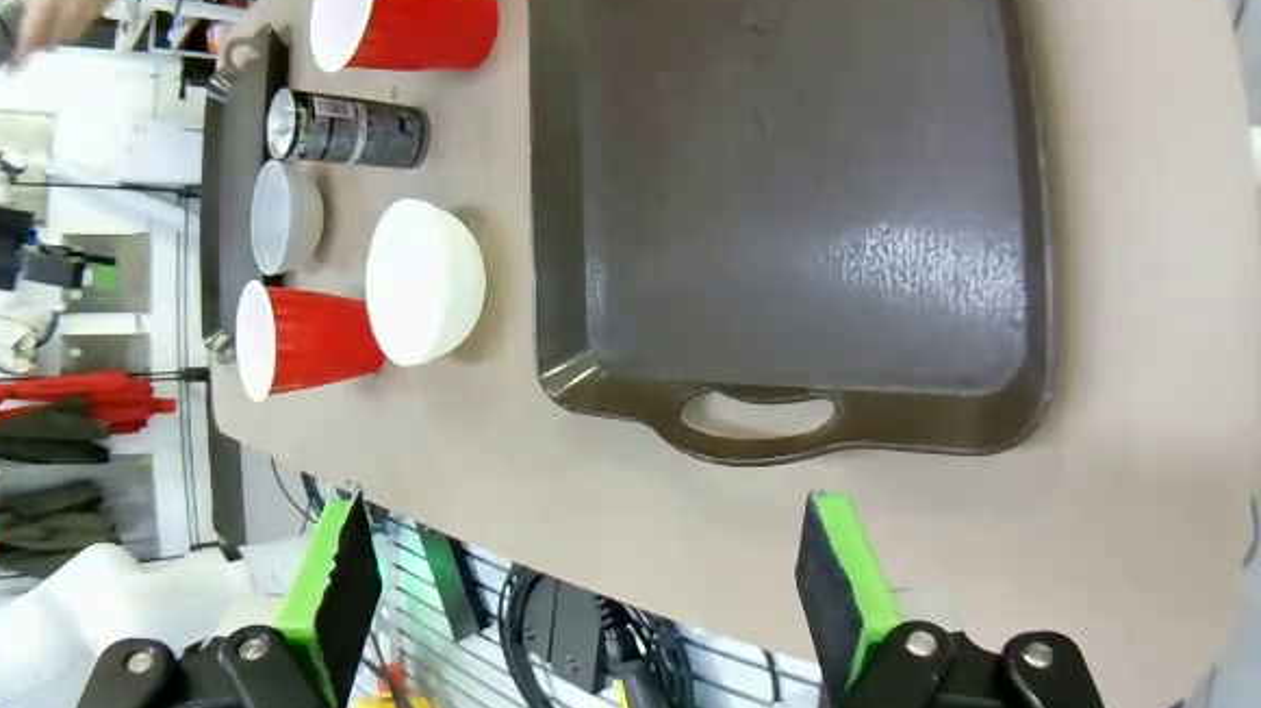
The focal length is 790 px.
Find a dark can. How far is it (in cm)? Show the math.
Position in the image: (337, 129)
Edges: (345, 162), (350, 99)
Size in the image = √((350 − 345)² + (162 − 99)²) = 63 px
Real size ≈ 4.7 cm
Depth = focal length × real size ÷ size in the image = 790 × 4.7 ÷ 63 = 58.9 cm
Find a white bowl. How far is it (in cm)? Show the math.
Position in the image: (424, 279)
Edges: (425, 203), (425, 363)
Size in the image = 363 − 203 = 160 px
Real size ≈ 10.5 cm
Depth = focal length × real size ÷ size in the image = 790 × 10.5 ÷ 160 = 51.8 cm
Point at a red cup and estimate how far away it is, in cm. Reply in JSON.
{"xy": [389, 9], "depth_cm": 45.9}
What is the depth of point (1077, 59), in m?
0.25
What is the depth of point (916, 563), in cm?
30.2
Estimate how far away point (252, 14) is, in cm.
97.1
